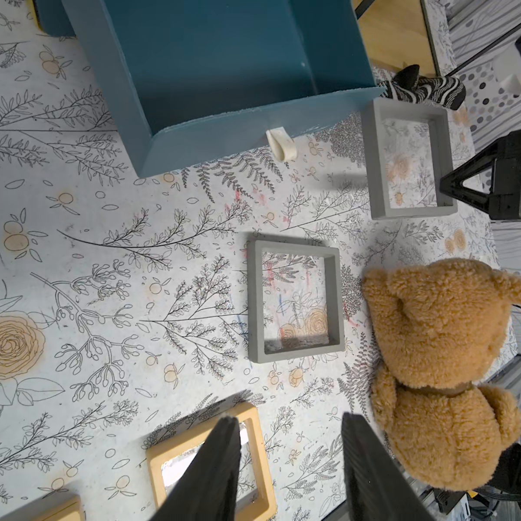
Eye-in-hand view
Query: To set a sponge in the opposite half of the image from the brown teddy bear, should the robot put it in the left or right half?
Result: left
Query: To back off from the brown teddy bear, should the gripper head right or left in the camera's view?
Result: left
